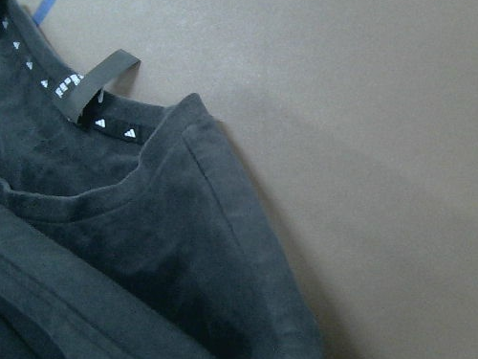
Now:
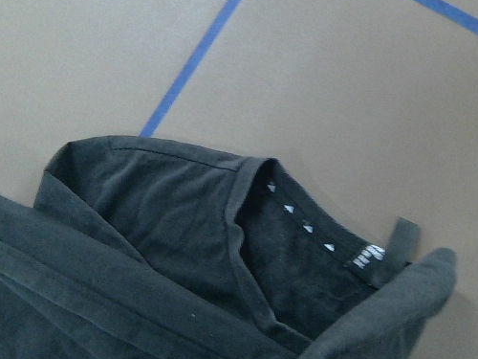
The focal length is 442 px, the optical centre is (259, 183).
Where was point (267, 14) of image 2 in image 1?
out of view
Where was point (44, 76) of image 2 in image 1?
out of view
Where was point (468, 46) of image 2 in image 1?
out of view
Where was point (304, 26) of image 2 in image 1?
out of view
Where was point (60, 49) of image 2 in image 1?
out of view
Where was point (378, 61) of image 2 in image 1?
out of view
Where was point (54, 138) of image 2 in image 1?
out of view
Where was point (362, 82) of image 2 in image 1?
out of view
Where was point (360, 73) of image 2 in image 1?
out of view
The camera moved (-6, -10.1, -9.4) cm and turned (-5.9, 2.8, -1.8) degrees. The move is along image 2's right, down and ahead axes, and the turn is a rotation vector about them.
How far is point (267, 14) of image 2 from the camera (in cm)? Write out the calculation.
Match in image 1: out of view, so can't triangulate
Estimated depth ≈ 35.5 cm
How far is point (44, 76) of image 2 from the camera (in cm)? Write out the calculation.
Match in image 1: out of view, so can't triangulate
Estimated depth ≈ 39.5 cm
